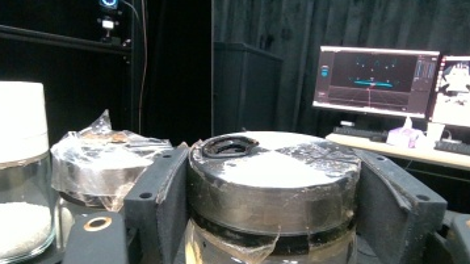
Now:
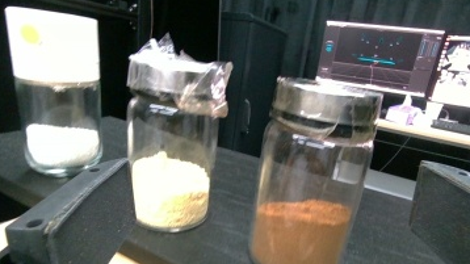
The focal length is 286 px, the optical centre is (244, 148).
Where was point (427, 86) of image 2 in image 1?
[426, 106]
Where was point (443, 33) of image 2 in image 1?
[437, 54]
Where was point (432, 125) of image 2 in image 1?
[435, 147]
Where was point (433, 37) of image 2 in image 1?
[429, 58]
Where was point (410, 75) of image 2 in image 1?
[408, 96]
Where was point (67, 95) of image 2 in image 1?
[2, 176]
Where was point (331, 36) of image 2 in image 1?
[326, 61]
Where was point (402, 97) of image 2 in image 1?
[402, 119]
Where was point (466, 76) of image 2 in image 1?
[465, 96]
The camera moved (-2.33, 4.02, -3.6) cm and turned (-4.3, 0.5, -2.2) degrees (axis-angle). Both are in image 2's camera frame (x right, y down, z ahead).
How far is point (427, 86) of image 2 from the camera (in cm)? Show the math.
Match in image 1: (426, 106)
Lens distortion: small
With the camera's turn undone = (426, 106) rotated by (4.3, -0.5, 2.2) degrees = (427, 91)
Disparity in y = 91 - 86 = 5 px, too small to triangulate
Depth: about 152.9 cm
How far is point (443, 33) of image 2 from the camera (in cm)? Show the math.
Match in image 1: (437, 54)
Lens distortion: small
With the camera's turn undone = (437, 54) rotated by (4.3, -0.5, 2.2) degrees = (442, 38)
Disparity in y = 38 - 33 = 5 px, too small to triangulate
Depth: about 145.8 cm
